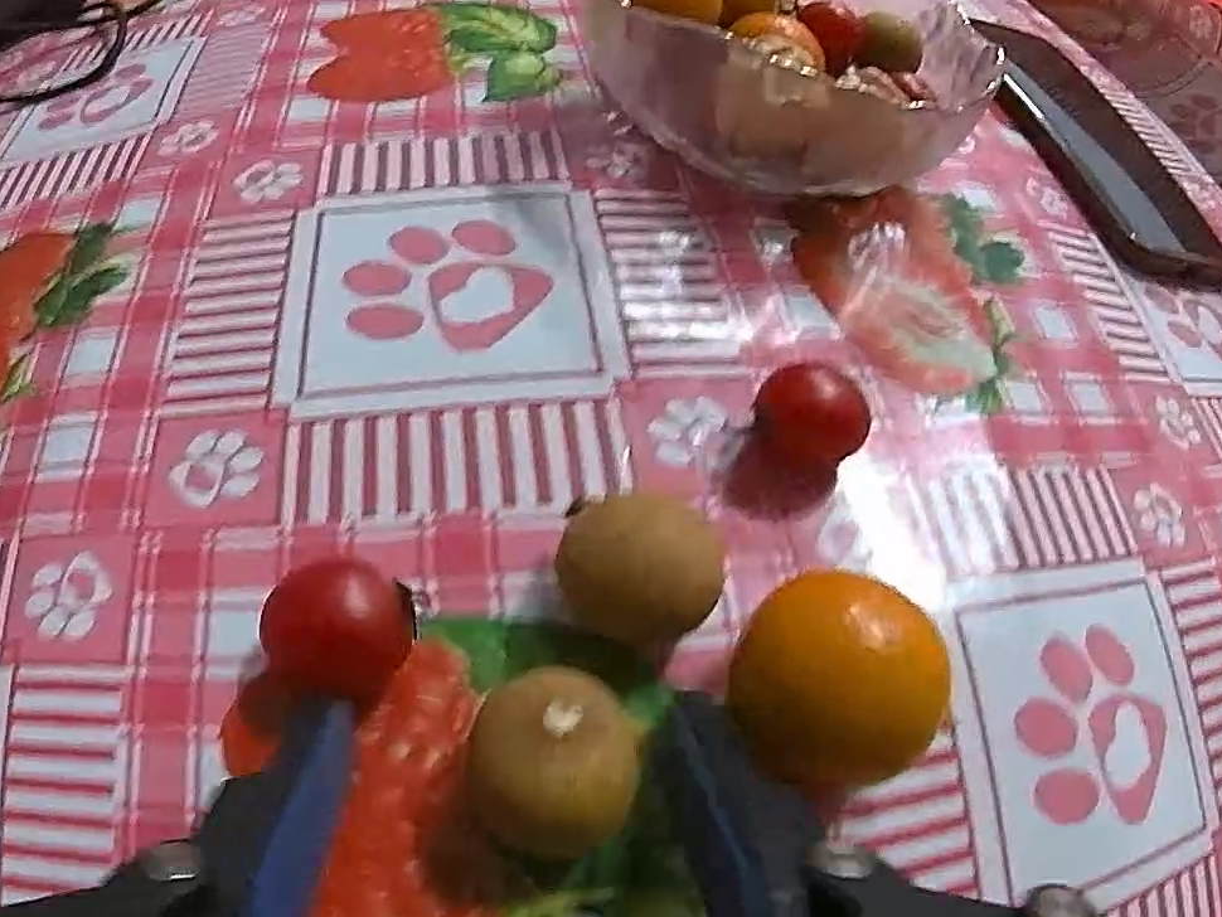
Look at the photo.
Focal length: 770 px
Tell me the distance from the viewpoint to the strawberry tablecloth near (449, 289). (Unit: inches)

6.7

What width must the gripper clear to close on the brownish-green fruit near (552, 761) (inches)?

1.0

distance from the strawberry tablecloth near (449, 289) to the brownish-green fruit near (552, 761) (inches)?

4.4

